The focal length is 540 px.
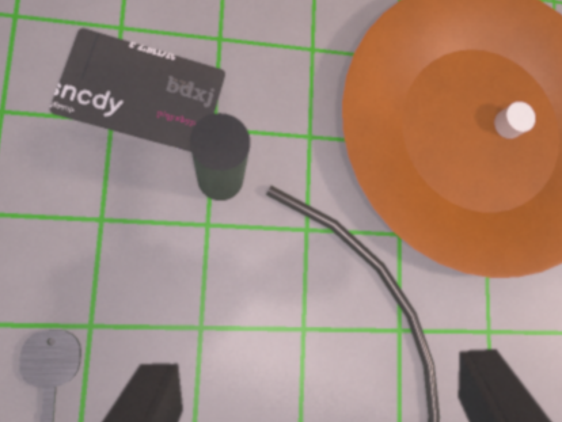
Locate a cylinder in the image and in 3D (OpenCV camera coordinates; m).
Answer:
(220, 155), at (-0.026, -0.024, 0.239)

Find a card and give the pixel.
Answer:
(136, 90)

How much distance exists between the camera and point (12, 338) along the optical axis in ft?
0.953

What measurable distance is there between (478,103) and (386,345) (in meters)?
0.163

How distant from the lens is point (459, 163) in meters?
0.328

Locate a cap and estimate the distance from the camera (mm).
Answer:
(515, 120), 319 mm

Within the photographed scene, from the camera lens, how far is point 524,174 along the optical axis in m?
0.332

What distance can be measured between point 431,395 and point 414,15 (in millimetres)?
229

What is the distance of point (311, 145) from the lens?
32.3cm

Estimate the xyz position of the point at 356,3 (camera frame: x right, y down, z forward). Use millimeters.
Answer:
(49, -134, 342)

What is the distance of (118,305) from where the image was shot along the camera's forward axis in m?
0.298

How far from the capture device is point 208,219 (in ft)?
1.018

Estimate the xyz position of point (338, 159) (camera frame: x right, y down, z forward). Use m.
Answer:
(0.035, -0.031, 0.324)

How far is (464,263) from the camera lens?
306 mm

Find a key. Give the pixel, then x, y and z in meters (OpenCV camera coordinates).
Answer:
(49, 371), at (-0.116, 0.081, 0.286)

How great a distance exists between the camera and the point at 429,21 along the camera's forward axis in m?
0.332

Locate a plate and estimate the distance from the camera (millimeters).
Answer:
(454, 144), 329 millimeters
